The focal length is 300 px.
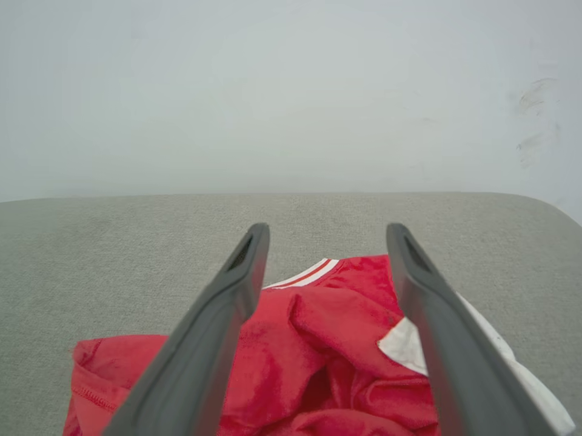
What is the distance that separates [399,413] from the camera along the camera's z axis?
17.7 centimetres

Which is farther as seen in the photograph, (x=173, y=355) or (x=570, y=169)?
(x=570, y=169)

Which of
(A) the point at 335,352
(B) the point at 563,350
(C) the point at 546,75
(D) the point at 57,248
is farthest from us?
(C) the point at 546,75

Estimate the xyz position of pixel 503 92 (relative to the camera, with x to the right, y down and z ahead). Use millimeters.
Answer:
(392, -234, 500)

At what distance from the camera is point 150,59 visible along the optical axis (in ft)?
1.896

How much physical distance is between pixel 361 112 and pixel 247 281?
21.68 inches

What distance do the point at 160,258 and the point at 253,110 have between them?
1.173 ft

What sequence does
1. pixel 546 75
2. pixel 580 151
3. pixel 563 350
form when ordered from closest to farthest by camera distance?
pixel 563 350 < pixel 546 75 < pixel 580 151

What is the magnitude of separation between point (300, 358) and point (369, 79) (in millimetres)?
507

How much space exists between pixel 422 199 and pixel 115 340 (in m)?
0.414

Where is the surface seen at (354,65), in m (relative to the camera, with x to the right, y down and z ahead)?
(0.116, -0.277, 0.524)

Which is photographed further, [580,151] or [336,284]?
[580,151]

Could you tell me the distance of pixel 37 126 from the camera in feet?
2.286

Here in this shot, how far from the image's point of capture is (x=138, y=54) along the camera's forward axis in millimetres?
577

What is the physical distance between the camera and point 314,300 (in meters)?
0.197

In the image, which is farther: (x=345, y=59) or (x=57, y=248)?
(x=345, y=59)

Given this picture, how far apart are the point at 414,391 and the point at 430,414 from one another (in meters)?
0.015

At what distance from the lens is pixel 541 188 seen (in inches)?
22.92

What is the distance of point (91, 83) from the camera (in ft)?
2.043

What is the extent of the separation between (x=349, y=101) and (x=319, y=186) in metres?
0.194

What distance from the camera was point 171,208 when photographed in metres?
0.491

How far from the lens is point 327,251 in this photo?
34.5 cm

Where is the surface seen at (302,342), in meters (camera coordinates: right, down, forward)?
(0.007, 0.077, 0.185)
